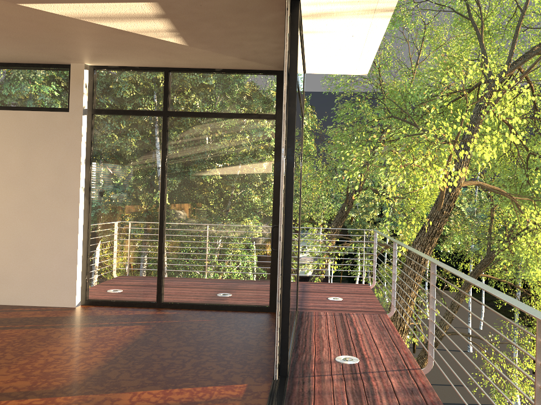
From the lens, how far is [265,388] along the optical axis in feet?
9.94

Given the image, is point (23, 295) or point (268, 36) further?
point (23, 295)

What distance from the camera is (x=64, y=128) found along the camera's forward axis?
512cm

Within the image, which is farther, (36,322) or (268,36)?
(36,322)

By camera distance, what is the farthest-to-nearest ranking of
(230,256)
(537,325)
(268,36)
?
(230,256)
(268,36)
(537,325)

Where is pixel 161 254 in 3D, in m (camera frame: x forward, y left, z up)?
(5.14, 1.12, -0.53)

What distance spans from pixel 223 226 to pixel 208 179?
508 mm

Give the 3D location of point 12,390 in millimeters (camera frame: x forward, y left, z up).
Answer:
(2991, 1500, -1096)

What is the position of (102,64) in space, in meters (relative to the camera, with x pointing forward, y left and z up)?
(5.13, 1.72, 1.41)

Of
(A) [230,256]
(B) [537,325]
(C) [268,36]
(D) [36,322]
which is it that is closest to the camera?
(B) [537,325]

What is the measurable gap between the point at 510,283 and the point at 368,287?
9202 mm

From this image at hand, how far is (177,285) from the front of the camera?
5.13 meters

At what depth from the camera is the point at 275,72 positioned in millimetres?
5018

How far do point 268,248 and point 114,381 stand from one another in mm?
2224

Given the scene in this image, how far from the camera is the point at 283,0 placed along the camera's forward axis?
323 centimetres

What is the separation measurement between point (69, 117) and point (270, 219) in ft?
7.46

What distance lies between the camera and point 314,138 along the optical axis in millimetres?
16847

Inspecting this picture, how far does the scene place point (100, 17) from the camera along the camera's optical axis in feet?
10.6

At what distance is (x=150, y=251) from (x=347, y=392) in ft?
9.36

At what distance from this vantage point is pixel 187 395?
9.60ft

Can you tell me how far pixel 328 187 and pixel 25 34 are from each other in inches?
387

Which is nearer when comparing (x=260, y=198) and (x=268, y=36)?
(x=268, y=36)

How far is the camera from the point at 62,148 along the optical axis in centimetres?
512
